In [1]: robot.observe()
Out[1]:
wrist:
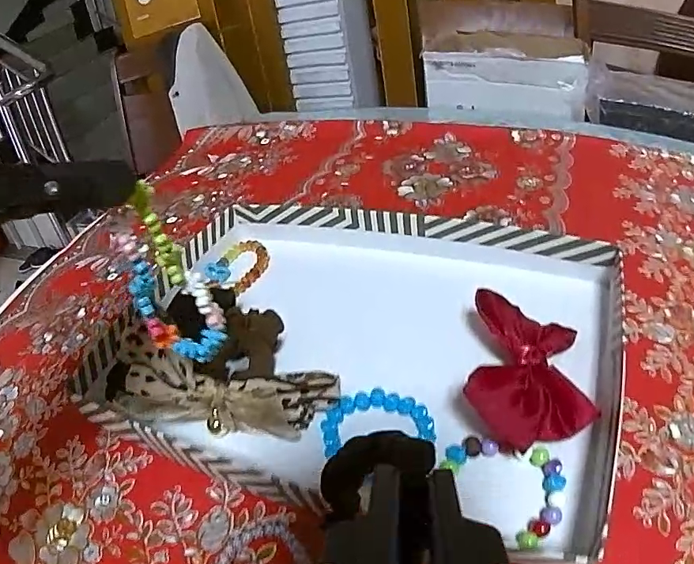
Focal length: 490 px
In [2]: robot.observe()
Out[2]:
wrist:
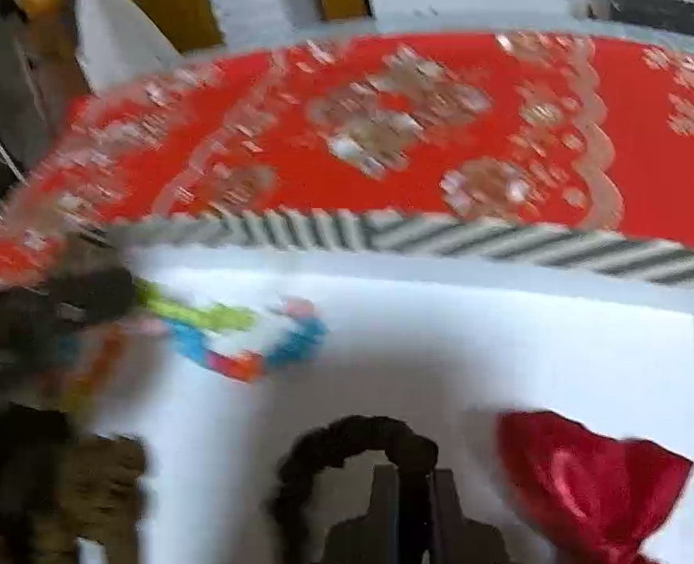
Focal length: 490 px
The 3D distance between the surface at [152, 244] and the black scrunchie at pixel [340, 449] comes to 6.0 inches.
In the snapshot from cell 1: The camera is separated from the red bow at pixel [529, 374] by 9.6 inches.
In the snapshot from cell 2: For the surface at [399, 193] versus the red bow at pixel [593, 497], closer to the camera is the red bow at pixel [593, 497].
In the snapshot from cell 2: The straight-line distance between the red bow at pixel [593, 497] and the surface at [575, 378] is 2.2 inches.
